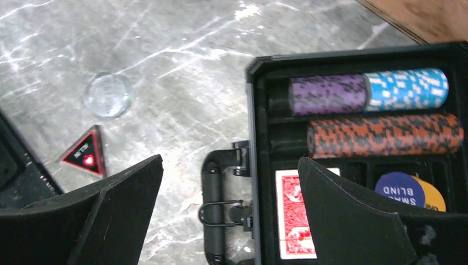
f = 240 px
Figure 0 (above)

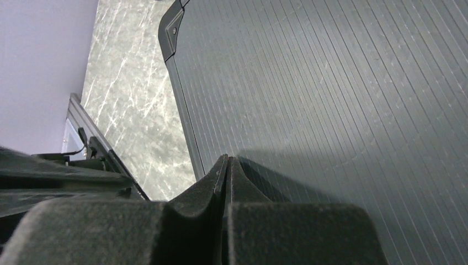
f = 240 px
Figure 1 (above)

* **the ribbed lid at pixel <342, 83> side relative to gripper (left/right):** right
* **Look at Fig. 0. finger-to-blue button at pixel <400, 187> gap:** 198 mm
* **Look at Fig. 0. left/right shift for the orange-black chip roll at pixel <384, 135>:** right 143 mm
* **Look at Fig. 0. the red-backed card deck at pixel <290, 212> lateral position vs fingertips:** right 59 mm
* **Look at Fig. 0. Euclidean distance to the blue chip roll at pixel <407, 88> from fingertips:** 191 mm
